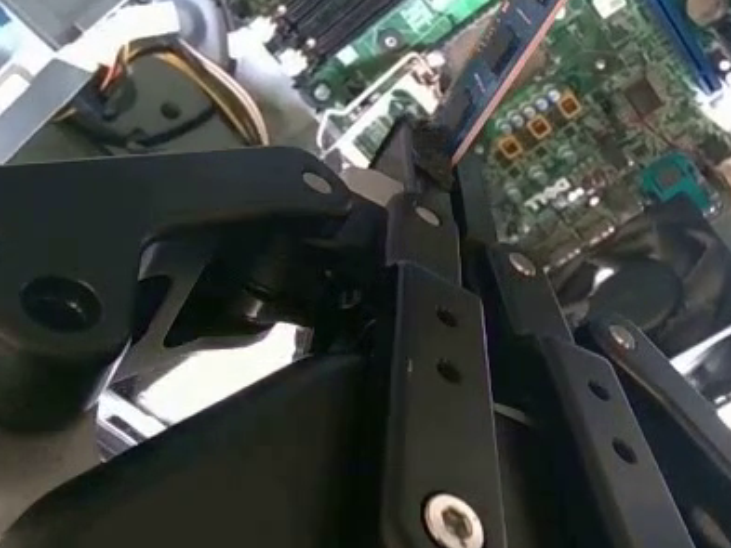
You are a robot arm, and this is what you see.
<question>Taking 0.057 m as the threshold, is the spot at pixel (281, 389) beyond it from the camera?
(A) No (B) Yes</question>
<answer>B</answer>
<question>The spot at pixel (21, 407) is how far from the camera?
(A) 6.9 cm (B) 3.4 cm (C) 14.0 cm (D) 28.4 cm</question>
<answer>A</answer>
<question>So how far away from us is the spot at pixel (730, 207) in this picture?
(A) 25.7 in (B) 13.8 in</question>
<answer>B</answer>
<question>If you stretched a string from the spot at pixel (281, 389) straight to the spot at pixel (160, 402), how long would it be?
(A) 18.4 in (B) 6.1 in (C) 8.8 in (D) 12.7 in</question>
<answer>C</answer>
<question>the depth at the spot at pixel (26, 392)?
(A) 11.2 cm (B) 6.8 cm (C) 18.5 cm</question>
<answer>B</answer>
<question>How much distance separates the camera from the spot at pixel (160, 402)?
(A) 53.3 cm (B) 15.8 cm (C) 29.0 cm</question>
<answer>C</answer>
